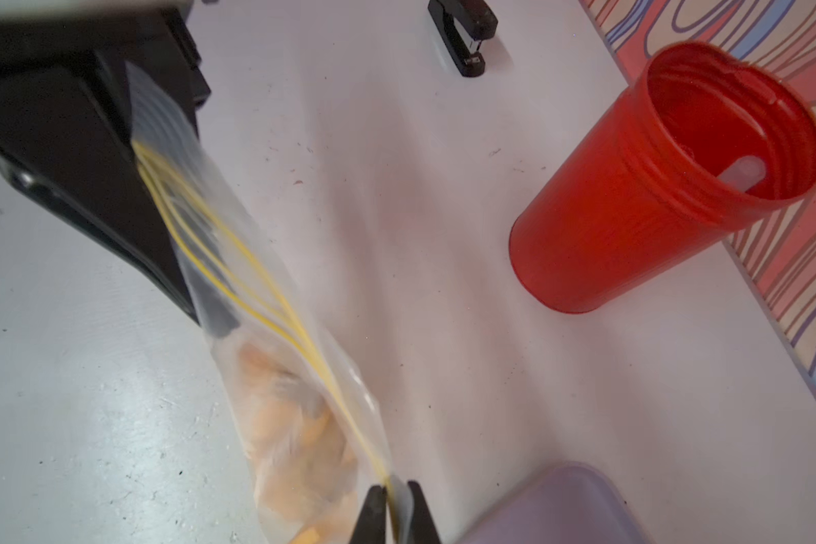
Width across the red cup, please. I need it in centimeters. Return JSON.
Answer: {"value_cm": 9.7}
